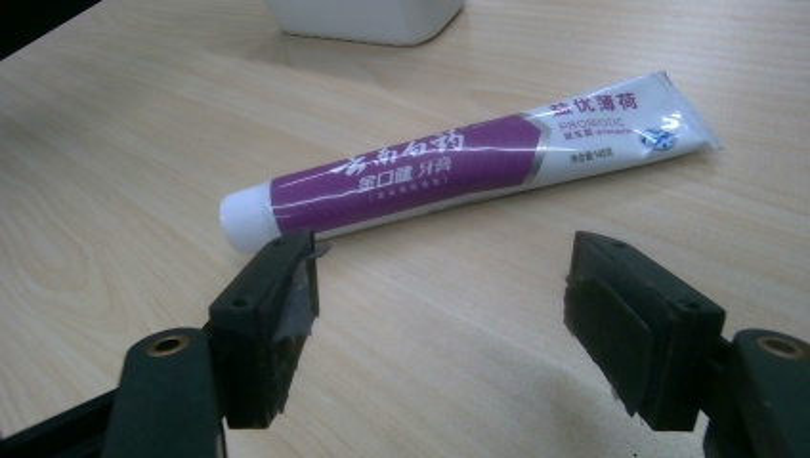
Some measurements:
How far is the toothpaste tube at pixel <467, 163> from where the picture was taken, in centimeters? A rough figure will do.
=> Approx. 16 centimeters
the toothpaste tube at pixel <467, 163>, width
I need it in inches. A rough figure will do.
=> Approx. 1 inch
